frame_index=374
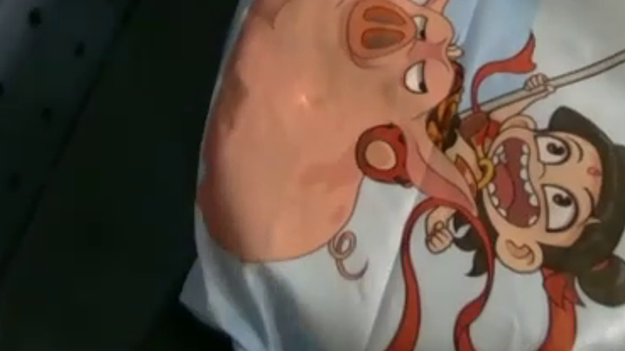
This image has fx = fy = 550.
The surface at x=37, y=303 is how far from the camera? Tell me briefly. Roughly 21.2 cm from the viewpoint.
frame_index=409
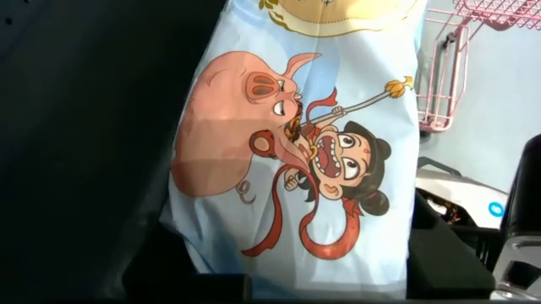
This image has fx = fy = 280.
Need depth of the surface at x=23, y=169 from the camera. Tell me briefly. The camera is 21.1 cm from the surface at x=23, y=169.
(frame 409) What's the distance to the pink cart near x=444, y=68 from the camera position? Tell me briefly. 92.8 cm from the camera.
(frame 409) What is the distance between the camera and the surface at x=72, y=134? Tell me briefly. The depth is 22.1 cm.
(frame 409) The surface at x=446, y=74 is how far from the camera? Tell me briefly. Roughly 92.2 cm from the viewpoint.
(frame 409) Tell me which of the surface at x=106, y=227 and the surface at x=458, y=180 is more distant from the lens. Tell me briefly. It's the surface at x=458, y=180.
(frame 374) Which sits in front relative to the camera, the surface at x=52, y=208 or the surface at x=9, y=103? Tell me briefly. The surface at x=9, y=103 is closer to the camera.
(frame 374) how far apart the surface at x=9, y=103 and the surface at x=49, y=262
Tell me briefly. It's about 6.1 cm.
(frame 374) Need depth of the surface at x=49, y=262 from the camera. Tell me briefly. Close to 21.3 cm.
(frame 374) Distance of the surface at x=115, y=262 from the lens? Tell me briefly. Roughly 21.3 cm.
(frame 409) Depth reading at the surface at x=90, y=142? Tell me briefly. 22.1 cm from the camera.
